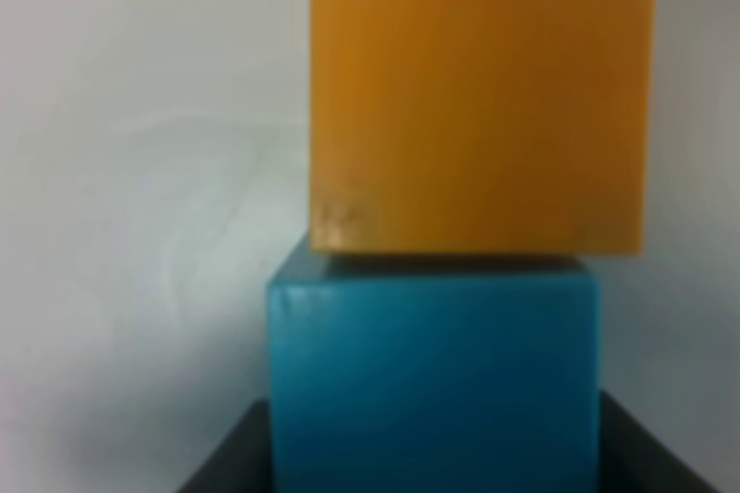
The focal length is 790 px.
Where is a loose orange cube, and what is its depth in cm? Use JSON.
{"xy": [481, 79], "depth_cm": 9.2}
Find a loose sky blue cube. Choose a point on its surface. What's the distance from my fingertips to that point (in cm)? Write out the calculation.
Where the fingertips would meet: at (412, 434), depth ≈ 12.0 cm
Loose sky blue cube: at (432, 405), depth ≈ 9.9 cm
Ahead = object depth − fingertip depth = 9.9 − 12.0 = -2.1 cm
Right of the fingertips ≈ 0.2 cm
Down from the fingertips ≈ -0.9 cm
Straight-line distance = √(ahead² + right² + down²) = √((-2.1)² + 0.2² + (-0.9)²) = 2.3 cm
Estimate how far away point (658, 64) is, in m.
0.120
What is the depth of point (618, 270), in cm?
12.3
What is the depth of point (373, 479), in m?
0.101
